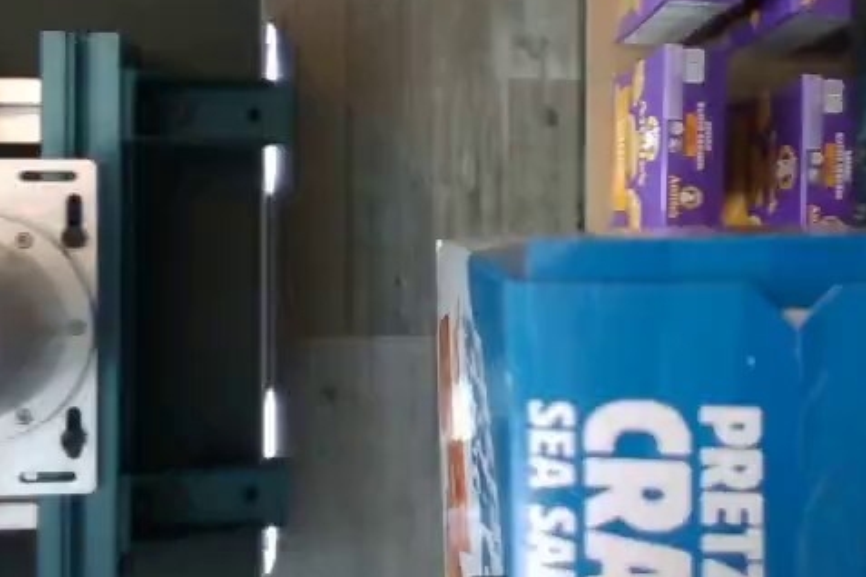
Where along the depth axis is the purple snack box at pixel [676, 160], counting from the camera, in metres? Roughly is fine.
0.80

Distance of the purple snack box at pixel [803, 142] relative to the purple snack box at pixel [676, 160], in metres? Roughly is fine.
0.09

